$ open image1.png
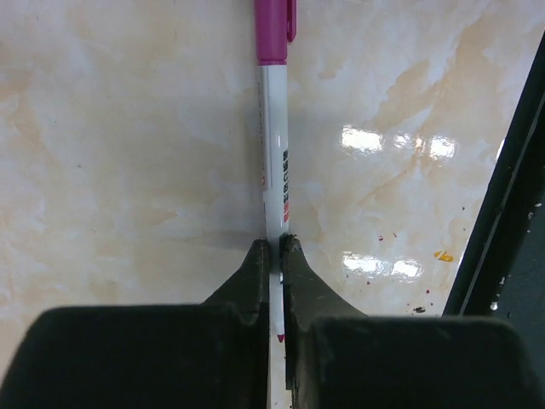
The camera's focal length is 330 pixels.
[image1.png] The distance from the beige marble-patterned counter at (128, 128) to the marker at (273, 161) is 6.3 cm.
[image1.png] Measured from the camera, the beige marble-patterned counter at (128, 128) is 13.6 cm away.
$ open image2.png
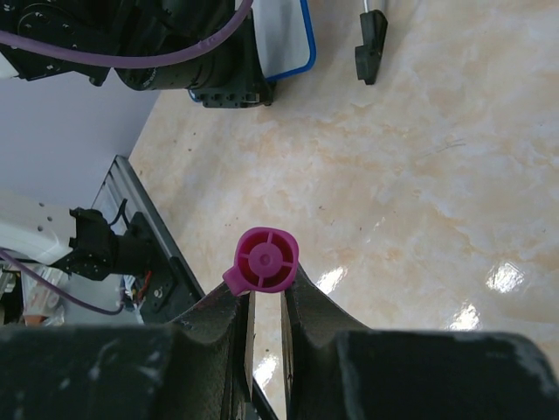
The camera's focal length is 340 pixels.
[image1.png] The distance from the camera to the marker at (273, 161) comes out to 12.6 cm.
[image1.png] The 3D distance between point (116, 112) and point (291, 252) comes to 9.0 cm.
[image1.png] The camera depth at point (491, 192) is 14.0 cm.
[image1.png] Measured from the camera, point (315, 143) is 13.4 cm away.
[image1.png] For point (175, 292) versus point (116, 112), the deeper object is point (175, 292).
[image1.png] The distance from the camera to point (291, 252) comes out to 12.3 cm.
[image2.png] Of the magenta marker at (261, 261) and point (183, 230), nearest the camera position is the magenta marker at (261, 261).
